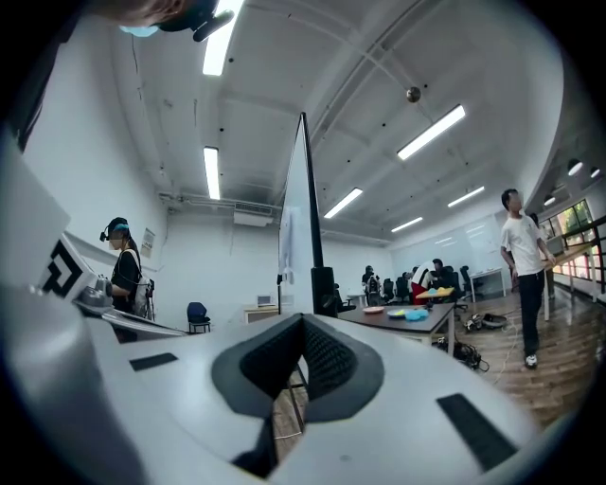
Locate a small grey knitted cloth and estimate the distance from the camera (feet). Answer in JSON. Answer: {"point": null, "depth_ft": null}
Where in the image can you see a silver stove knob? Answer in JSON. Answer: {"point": null}
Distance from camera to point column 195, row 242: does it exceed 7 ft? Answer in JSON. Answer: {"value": true}
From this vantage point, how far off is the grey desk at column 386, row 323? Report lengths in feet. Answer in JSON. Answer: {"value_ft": 3.3}
